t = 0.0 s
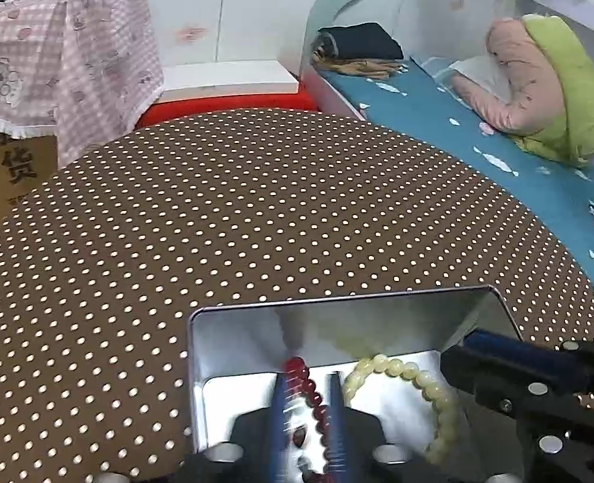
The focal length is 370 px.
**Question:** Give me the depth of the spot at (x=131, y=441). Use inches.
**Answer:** around 5.9 inches

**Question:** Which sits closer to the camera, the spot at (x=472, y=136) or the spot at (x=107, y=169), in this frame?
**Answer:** the spot at (x=107, y=169)

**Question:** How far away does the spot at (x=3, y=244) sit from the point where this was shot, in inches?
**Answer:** around 8.9 inches

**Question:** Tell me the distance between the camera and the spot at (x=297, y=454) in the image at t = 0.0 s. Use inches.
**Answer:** around 6.1 inches

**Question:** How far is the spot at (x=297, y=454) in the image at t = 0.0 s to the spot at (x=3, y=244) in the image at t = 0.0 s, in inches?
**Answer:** around 10.6 inches

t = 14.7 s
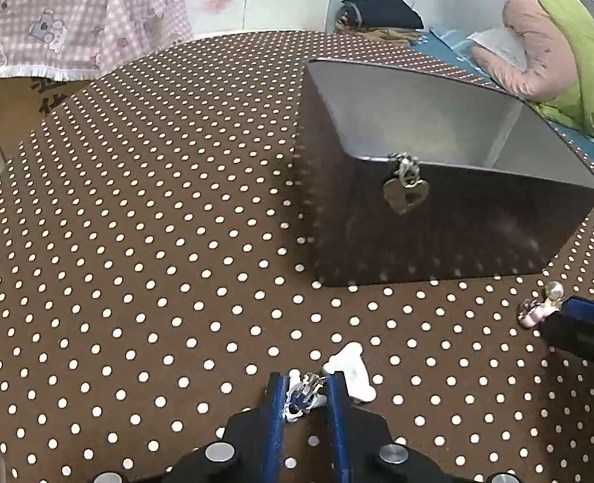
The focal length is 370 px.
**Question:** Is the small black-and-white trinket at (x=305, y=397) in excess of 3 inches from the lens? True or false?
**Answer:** true

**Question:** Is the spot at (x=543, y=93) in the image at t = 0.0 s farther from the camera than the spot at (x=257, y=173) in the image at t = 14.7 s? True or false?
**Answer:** true

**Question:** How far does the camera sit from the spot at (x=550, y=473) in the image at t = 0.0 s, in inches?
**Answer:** around 2.5 inches

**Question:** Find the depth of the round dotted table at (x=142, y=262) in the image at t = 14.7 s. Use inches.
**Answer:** around 6.4 inches

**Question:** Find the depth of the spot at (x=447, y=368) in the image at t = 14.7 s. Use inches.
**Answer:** around 5.5 inches

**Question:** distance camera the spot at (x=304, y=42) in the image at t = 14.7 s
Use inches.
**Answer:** around 15.8 inches

